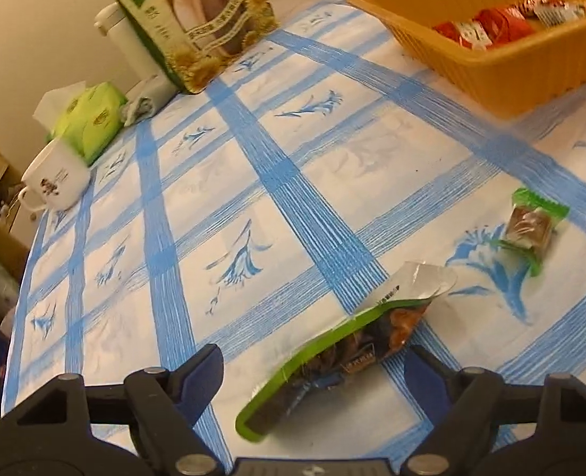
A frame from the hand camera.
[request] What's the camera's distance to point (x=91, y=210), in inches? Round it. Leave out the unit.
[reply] 18
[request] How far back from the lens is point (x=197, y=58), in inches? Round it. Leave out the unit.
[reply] 20
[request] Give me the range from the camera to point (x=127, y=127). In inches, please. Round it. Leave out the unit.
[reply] 24
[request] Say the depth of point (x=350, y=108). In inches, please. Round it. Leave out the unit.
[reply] 12
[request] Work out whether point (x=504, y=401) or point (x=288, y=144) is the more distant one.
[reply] point (x=288, y=144)
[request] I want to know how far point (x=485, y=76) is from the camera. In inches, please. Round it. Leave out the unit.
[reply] 8
